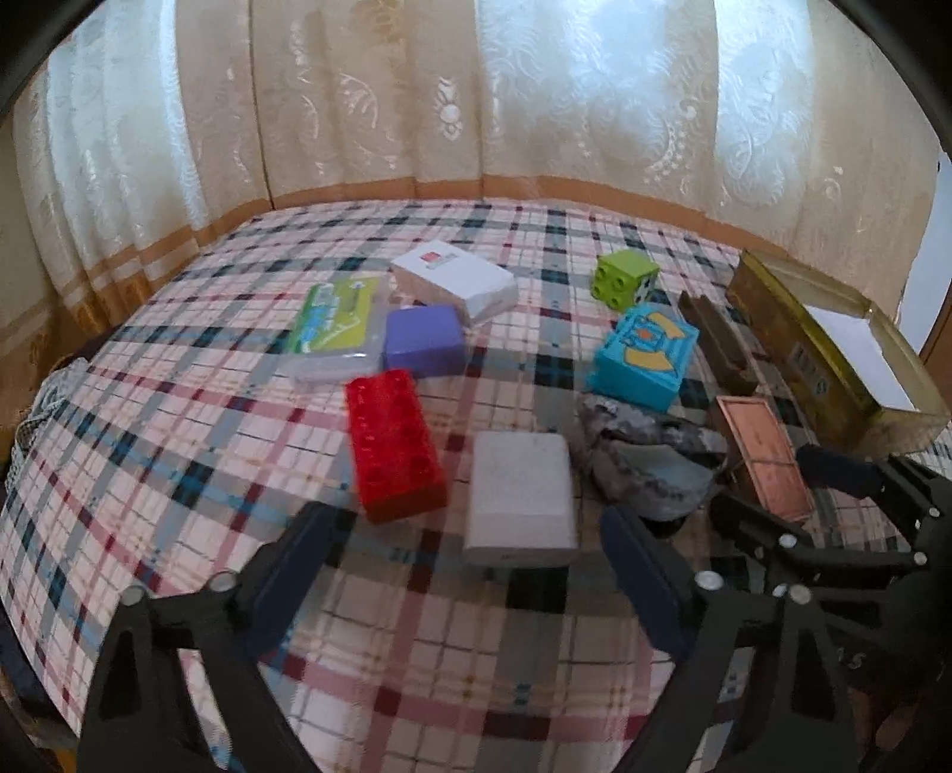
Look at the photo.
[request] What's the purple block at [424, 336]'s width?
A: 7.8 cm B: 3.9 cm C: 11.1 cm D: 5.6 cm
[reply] B
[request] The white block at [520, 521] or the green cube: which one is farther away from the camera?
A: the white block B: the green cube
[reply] B
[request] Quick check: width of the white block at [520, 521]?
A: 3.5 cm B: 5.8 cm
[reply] A
